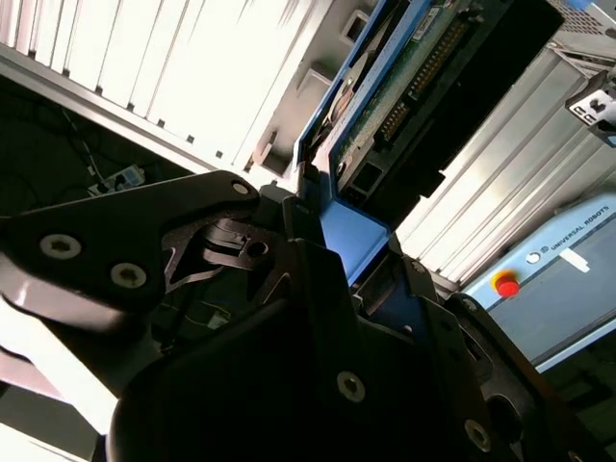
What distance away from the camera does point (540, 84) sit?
0.428 m

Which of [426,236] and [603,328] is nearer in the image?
[426,236]

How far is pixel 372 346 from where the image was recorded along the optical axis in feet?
0.284

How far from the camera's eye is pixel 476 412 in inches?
3.06

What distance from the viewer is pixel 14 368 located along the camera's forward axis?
0.077m

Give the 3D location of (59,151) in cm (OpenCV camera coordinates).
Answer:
(-90.4, -28.3, 137.6)

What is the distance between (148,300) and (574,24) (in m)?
0.368

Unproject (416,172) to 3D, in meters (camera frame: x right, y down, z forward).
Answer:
(0.036, -0.018, 0.124)

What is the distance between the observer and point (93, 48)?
428 mm

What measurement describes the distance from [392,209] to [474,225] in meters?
0.445

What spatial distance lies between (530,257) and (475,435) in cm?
51.2

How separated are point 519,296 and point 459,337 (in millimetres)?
530

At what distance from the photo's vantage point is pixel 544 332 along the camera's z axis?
1.917 feet

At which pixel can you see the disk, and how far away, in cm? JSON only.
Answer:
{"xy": [413, 87], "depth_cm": 11.7}

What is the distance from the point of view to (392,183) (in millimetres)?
126

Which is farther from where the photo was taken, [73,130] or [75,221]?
[73,130]

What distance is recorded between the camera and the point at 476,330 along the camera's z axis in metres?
0.115
